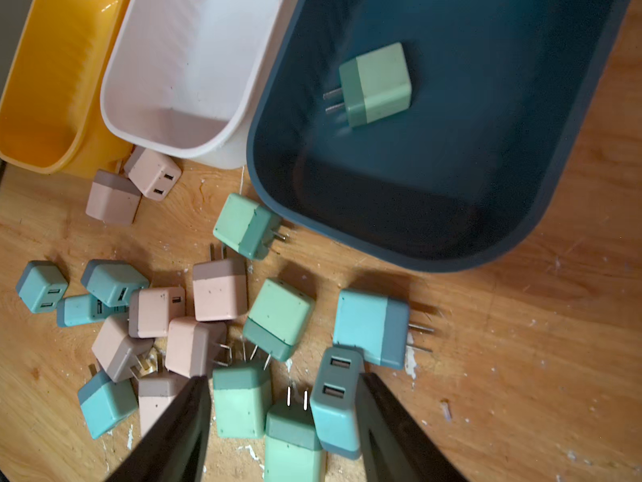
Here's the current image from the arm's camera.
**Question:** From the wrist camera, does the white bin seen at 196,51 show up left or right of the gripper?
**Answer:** left

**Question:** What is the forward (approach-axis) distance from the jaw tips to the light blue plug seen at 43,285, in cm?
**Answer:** 18.5 centimetres

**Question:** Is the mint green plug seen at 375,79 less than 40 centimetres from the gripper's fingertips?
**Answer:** yep

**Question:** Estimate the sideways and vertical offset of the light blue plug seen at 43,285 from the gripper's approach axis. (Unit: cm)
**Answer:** left by 27.3 centimetres, then down by 9.7 centimetres

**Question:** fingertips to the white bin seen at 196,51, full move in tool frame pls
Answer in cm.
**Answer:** left by 10.0 centimetres, then up by 12.4 centimetres, then forward by 29.3 centimetres

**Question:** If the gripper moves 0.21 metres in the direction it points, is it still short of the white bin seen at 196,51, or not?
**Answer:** yep

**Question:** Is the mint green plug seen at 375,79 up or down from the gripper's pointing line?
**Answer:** up

